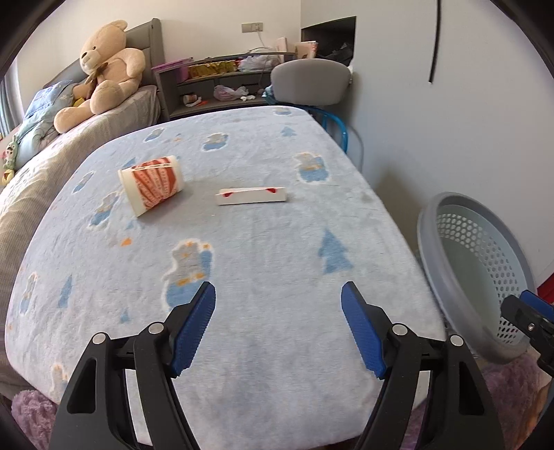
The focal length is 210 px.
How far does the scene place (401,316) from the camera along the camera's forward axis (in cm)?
16.2

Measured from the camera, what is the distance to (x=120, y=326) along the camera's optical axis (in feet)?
0.498

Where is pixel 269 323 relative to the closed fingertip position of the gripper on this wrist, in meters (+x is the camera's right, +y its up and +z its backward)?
(-0.007, -0.037, -0.034)

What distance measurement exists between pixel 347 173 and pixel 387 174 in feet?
1.664

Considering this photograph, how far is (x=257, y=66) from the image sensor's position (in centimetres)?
116.7

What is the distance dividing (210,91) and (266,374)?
5.276 ft

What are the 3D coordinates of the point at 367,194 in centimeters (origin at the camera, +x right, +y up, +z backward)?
(12.3, 5.7, -27.1)

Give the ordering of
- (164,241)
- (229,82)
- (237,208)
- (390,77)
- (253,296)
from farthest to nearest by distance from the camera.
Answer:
(229,82)
(390,77)
(237,208)
(164,241)
(253,296)

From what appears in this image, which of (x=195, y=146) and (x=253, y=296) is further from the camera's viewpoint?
(x=195, y=146)

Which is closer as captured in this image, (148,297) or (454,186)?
(148,297)

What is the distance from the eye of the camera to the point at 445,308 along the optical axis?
5.75 inches

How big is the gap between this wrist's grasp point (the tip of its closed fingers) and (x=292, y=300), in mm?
53

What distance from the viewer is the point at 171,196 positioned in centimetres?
26.2

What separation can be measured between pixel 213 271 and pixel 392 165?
71.3 cm

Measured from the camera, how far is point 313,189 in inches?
10.84

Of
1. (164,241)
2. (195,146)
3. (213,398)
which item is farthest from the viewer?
(195,146)

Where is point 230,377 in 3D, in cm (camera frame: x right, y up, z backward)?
(-3.7, -10.8, -13.4)

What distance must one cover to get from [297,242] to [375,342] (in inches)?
6.12

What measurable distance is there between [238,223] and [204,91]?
4.785 ft

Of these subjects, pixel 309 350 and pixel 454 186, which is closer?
pixel 309 350

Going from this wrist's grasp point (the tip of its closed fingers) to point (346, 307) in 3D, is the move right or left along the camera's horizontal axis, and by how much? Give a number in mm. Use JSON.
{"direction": "right", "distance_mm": 37}

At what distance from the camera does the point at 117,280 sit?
185mm

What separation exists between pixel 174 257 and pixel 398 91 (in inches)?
29.96

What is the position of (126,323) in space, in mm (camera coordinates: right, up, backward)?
(-147, -85, -155)

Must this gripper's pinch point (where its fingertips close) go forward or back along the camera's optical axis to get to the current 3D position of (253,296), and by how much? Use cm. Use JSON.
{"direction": "forward", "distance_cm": 5.0}

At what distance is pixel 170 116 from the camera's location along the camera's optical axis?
1018mm

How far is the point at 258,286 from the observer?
0.616 feet
